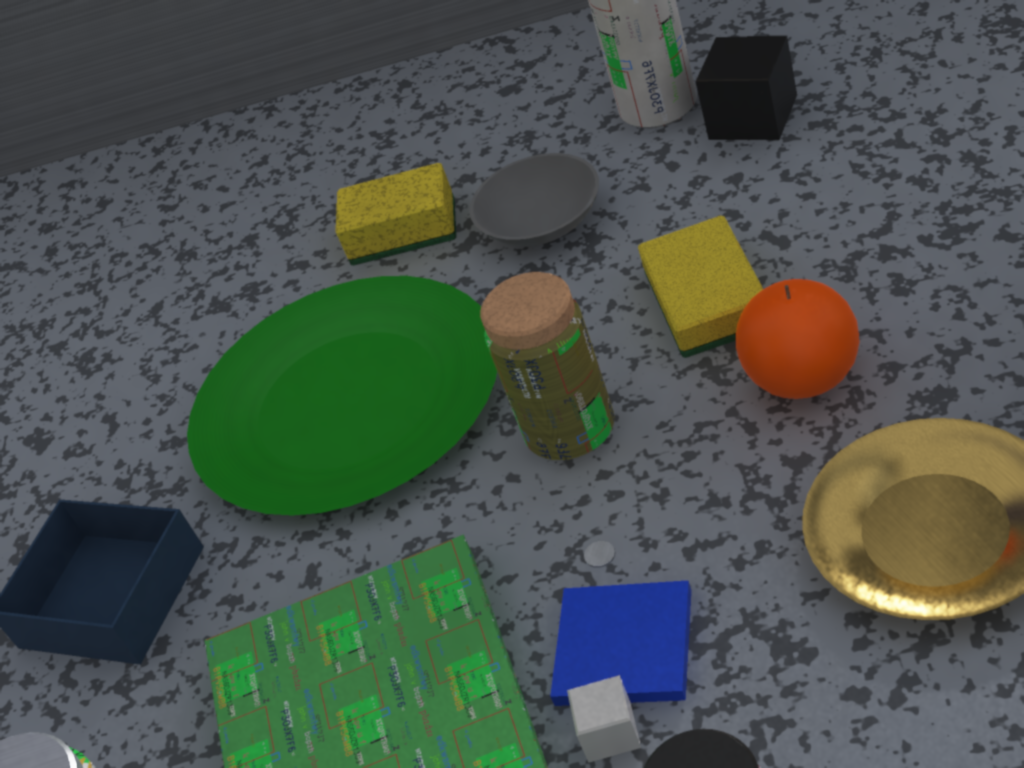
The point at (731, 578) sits 35 inches from the camera.
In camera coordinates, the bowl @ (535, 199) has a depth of 48 inches.
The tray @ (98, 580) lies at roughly 41 inches from the camera.
